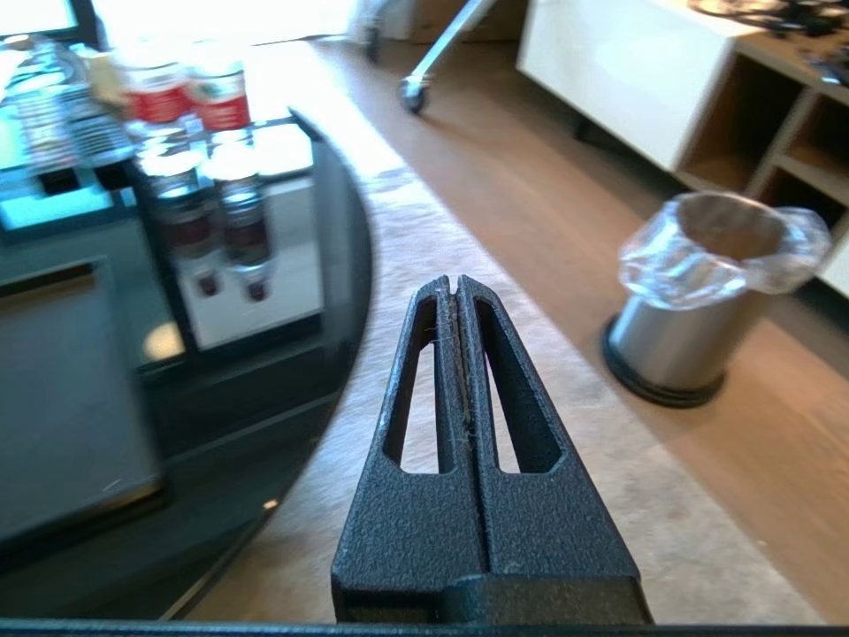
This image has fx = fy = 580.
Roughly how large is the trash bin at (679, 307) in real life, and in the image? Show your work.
Actual size ~ 36.9 cm
Edges: (620, 381), (763, 204)
Size in pixels = sqrt((763 - 620)**2 + (381 - 204)**2) = 228 px
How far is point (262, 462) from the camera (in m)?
0.414
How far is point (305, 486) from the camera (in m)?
0.878
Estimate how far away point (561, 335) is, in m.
1.117
